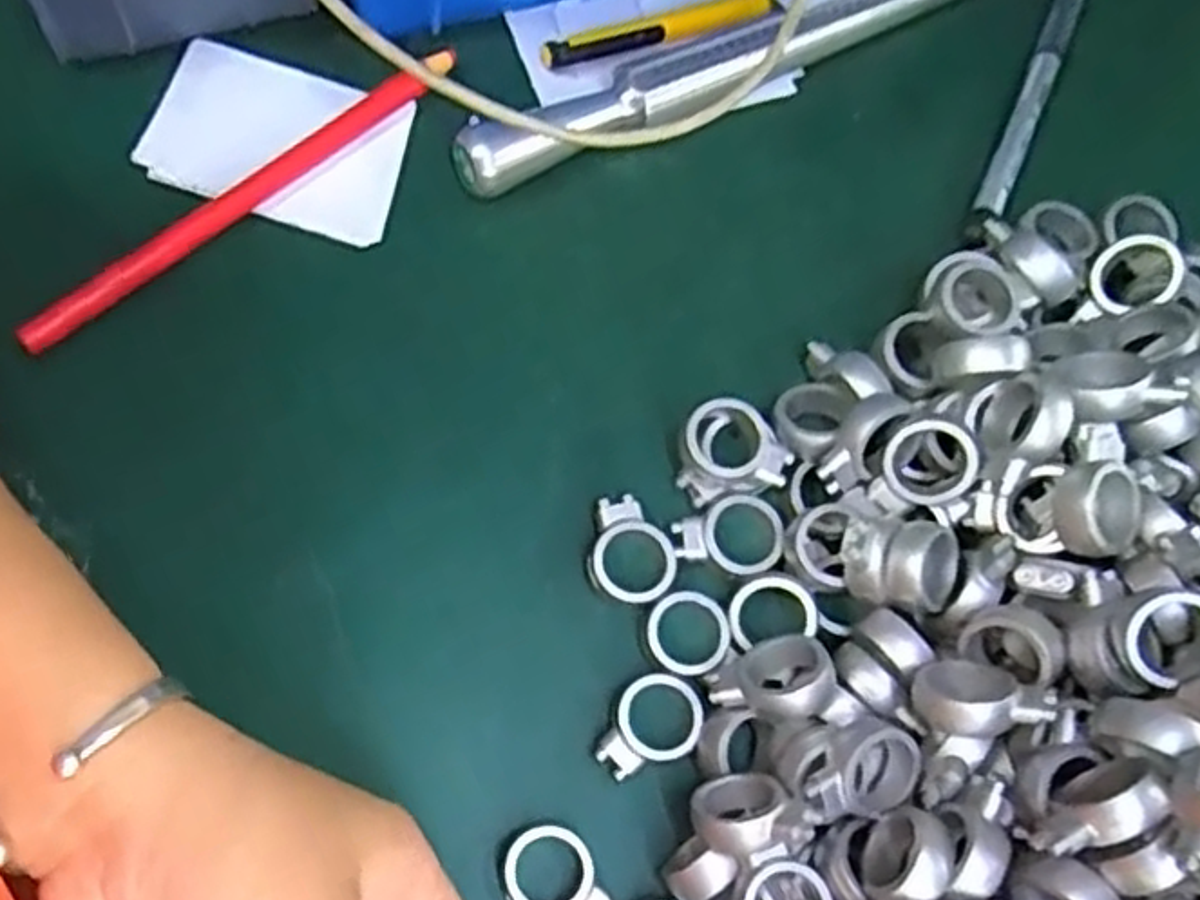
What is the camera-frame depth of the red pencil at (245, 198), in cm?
33.8
